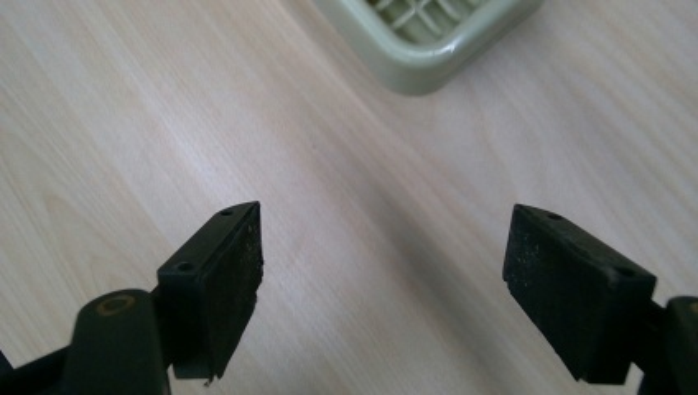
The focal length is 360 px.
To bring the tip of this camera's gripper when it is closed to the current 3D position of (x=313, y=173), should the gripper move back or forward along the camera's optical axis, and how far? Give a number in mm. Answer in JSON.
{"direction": "forward", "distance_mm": 48}

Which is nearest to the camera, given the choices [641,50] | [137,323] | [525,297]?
[137,323]

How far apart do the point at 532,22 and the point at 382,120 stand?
7.4 cm

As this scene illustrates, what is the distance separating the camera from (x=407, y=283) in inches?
6.20

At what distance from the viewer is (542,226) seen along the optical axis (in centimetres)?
8.3

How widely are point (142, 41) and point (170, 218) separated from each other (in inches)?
3.30

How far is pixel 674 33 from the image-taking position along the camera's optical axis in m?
0.143

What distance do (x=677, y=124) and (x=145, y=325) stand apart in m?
0.194

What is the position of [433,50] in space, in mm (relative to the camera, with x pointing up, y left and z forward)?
(50, -29, 122)

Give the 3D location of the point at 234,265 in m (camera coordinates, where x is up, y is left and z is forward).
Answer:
(-0.015, 0.025, 0.079)

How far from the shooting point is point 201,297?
0.065 meters

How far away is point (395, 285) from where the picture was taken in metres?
0.158

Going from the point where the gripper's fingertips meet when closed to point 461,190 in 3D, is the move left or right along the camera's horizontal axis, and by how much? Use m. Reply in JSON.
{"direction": "right", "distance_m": 0.040}

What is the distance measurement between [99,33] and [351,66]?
122 millimetres

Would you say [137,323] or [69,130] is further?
[69,130]

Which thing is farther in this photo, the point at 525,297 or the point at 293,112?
the point at 293,112

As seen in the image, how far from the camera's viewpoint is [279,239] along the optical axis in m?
0.163

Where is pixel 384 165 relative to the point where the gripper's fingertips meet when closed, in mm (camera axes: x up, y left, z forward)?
(20, -7, 44)

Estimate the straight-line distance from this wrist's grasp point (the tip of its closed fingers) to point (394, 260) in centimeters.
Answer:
5.1

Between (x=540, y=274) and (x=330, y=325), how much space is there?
10.3cm

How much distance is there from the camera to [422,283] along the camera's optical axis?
0.157 metres

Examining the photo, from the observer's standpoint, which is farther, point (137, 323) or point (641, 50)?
point (641, 50)

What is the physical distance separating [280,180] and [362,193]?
0.123ft

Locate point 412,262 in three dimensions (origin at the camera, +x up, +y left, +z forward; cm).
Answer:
(-2.9, -2.8, 15.7)

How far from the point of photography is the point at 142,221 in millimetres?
170

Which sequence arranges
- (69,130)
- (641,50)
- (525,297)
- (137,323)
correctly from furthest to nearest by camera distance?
(69,130) → (641,50) → (525,297) → (137,323)

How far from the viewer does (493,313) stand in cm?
15.4
